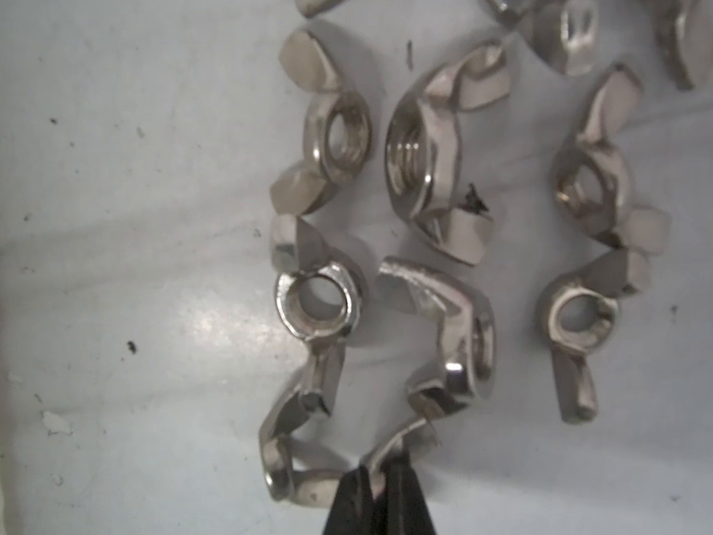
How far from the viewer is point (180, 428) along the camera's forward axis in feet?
0.368

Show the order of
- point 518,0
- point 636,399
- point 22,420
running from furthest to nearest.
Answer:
1. point 22,420
2. point 636,399
3. point 518,0

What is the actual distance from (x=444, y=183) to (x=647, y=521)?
9.7cm

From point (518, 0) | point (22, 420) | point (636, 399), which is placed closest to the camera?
point (518, 0)

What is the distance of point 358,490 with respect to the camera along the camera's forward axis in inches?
3.41

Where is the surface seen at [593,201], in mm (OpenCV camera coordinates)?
(45, -12, 75)

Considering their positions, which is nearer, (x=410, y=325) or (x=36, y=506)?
(x=410, y=325)

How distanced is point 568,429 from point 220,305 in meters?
0.087

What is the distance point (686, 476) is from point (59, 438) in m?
0.161

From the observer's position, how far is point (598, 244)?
8.2cm

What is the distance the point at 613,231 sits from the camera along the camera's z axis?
0.075m

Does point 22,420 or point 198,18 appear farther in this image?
point 22,420

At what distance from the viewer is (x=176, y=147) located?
0.091 metres

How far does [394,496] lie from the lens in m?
0.085

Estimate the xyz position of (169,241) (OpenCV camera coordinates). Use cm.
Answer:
(-4.2, -0.6, 9.7)

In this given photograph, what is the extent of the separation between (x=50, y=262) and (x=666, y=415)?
0.148 meters

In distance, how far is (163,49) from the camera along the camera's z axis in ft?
0.280

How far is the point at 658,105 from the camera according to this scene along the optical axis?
0.242 ft

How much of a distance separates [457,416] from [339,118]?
6.9 cm

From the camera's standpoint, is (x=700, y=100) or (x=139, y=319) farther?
(x=139, y=319)

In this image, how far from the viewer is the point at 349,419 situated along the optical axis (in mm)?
104

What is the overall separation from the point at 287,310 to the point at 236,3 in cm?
5.8

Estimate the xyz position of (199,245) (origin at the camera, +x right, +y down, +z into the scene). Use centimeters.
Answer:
(-3.5, -0.5, 9.6)
